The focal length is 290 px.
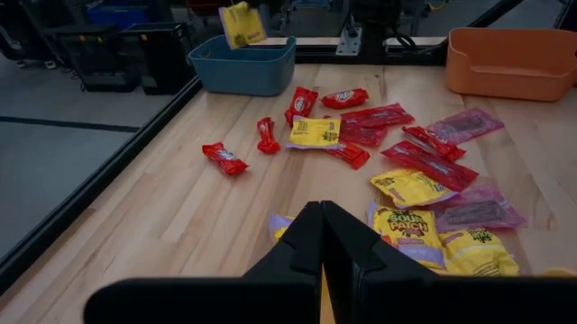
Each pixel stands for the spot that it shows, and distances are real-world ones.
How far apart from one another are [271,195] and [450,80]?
405mm

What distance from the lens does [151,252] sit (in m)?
0.332

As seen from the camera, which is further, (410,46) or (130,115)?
(130,115)

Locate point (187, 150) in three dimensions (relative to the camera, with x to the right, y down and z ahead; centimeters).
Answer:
(-16.6, -2.2, 47.3)

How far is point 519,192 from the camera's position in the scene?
1.158ft

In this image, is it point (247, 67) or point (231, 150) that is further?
point (247, 67)

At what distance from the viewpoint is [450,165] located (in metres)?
0.388

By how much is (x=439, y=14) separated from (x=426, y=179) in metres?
3.760

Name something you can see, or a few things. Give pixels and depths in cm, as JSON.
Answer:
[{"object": "teal tray", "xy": [242, 67], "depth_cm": 53.7}]

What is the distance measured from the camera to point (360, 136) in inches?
17.69

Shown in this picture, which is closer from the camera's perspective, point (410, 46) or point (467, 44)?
point (467, 44)

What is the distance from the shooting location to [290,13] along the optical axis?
374.4cm

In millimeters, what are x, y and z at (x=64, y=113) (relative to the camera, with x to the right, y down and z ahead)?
(-1845, -414, 2358)

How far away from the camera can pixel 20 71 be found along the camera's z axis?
3.146 meters

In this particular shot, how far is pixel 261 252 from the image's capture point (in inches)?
12.59

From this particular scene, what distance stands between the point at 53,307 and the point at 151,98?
244.8 cm

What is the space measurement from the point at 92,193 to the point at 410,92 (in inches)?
21.95

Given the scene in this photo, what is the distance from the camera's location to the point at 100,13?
2.745 meters
